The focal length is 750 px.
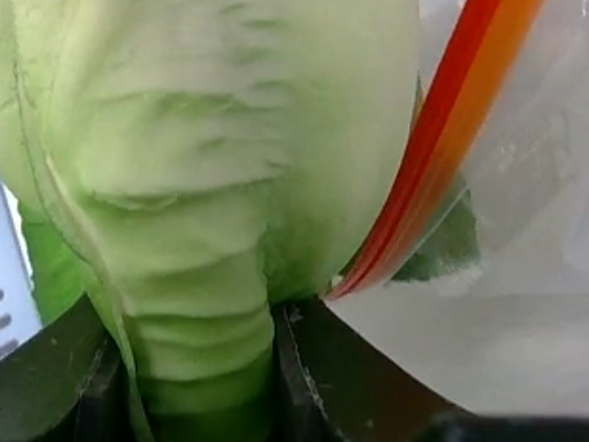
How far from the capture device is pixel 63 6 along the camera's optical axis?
80 millimetres

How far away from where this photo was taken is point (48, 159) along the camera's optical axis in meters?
0.083

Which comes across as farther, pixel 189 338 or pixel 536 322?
pixel 536 322

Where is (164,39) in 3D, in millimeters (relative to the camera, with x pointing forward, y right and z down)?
(81, -14, -20)

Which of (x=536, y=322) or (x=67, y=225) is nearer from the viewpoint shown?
(x=67, y=225)

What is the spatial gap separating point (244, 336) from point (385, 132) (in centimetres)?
3.2

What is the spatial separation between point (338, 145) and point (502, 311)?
16.4 cm

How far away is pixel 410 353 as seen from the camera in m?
0.251

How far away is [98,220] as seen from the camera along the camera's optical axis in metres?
0.083

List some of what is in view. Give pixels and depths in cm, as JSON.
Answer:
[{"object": "pale green lettuce", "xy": [180, 2], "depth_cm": 8.1}]

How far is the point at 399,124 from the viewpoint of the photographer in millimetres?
100

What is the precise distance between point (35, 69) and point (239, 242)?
3.1 cm

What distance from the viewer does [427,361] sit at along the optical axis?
24.9 cm

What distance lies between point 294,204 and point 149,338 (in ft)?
0.078

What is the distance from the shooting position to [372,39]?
3.66 inches

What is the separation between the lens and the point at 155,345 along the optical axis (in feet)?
0.288

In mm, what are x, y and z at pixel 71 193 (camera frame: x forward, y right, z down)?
(83, -25, -3)

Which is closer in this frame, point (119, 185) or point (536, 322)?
point (119, 185)
